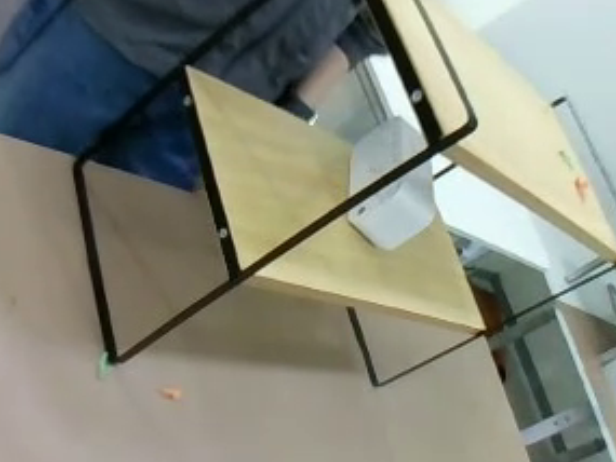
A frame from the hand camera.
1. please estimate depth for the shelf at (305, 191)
69.8 cm.
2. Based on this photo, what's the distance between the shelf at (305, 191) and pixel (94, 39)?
30.8 cm.
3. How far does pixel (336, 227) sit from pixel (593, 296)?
173.6 cm.
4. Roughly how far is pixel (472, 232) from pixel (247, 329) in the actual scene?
78.5 cm.
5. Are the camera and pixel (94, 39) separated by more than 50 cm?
Yes.
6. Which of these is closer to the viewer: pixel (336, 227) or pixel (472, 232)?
Pixel (336, 227).
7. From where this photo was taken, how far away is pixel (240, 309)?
80.9 cm.
